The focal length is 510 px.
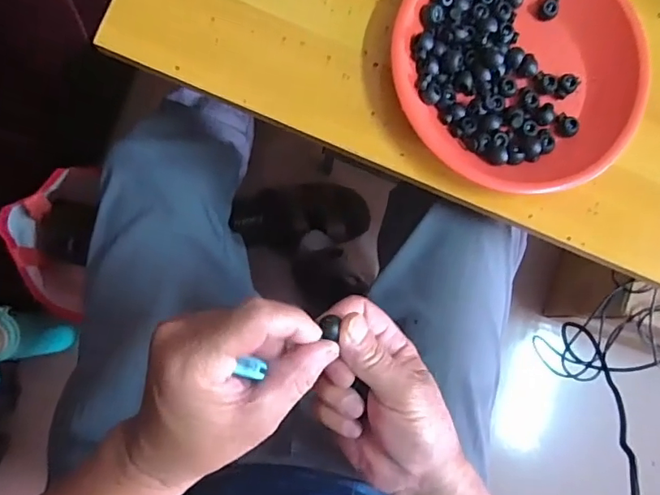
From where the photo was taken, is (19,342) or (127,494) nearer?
(127,494)

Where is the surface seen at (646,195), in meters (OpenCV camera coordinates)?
(0.257, -0.041, 0.404)

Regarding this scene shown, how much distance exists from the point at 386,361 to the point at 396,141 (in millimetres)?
184

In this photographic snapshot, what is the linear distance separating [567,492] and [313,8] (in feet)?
3.221

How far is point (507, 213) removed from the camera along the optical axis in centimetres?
39.5

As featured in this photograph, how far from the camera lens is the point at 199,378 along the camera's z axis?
0.248m

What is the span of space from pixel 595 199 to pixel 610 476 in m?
0.727

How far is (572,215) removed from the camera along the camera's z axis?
40.2 centimetres

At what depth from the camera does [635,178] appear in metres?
0.402

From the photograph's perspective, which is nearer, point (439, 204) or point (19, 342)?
point (439, 204)

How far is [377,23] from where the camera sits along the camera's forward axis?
41.3 centimetres

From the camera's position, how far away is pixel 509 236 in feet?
1.488

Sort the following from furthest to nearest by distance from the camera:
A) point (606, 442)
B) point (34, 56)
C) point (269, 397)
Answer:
point (606, 442)
point (34, 56)
point (269, 397)

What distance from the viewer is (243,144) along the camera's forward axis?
0.706 m

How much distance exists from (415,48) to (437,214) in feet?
0.442

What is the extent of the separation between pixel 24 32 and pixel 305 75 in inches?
16.34

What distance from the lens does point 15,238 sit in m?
0.655

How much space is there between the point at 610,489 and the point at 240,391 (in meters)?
0.907

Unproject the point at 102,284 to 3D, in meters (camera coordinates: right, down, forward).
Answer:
(-0.217, 0.037, 0.496)

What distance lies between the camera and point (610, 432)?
2.891 ft

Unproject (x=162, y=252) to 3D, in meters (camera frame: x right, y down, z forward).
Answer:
(-0.161, 0.006, 0.499)

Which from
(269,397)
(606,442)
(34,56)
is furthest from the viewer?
(606,442)

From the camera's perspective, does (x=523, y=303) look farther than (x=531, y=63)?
Yes
